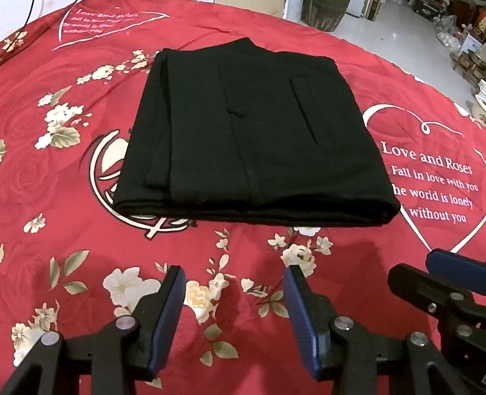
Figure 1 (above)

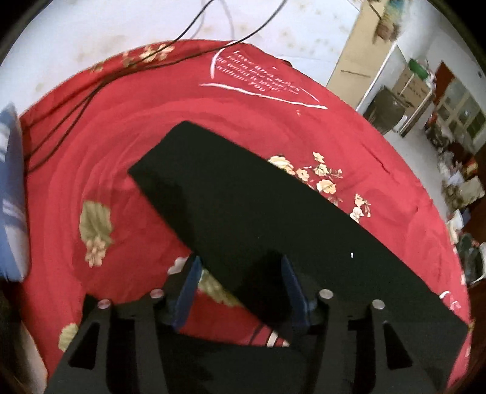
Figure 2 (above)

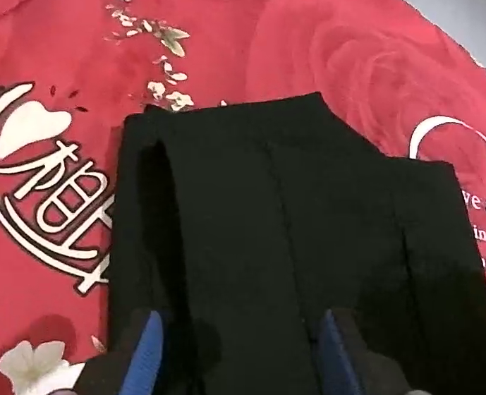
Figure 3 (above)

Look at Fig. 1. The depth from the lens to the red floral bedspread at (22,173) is 20.2 centimetres.
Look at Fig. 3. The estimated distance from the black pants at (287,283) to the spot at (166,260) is 5.3 centimetres.
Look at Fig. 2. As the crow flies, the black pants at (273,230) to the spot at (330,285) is 6.8 centimetres.
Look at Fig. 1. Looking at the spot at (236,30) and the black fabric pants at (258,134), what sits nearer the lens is the black fabric pants at (258,134).
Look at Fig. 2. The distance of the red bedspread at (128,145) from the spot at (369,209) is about 28.1 centimetres.
